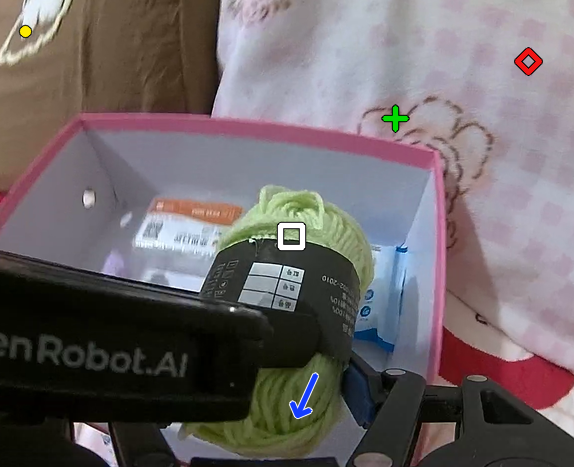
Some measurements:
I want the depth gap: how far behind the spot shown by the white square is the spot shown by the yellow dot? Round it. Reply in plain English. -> It's 6 inches farther away.
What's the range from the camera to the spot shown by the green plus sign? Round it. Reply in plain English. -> 9 inches, roughly.
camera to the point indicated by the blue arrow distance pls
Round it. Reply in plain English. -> About 4 inches.
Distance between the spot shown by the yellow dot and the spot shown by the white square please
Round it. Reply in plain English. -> roughly 15 inches
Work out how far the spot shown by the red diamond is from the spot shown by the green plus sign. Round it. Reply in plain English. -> Around 4 inches, point to point.
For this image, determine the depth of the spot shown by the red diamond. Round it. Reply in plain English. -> Approximately 7 inches.
